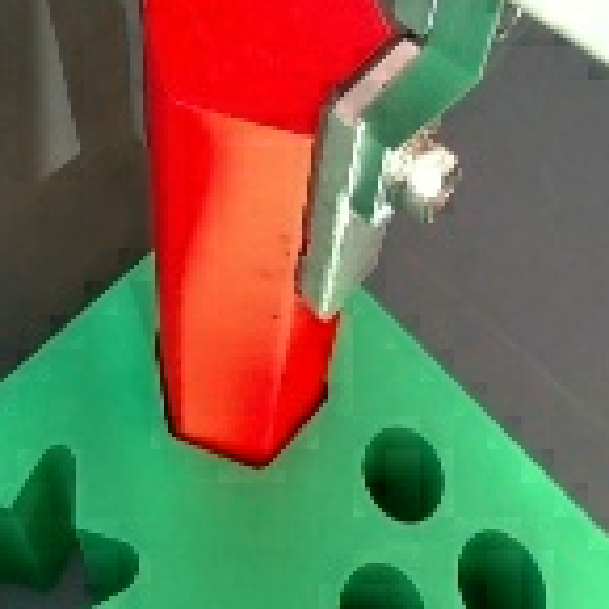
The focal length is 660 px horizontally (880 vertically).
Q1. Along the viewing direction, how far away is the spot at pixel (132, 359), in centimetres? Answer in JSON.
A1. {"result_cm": 19.5}

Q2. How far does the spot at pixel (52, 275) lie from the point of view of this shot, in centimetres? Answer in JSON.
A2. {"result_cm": 24.3}

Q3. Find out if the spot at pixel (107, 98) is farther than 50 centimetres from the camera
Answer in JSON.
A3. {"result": false}

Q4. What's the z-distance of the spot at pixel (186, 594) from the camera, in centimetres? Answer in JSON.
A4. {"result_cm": 16.3}

